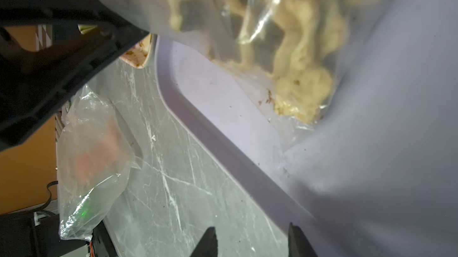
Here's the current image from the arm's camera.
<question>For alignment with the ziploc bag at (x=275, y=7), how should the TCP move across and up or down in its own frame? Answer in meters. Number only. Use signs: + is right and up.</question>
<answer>(0.007, 0.087)</answer>
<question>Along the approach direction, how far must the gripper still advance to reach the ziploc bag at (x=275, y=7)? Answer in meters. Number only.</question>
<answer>0.017</answer>
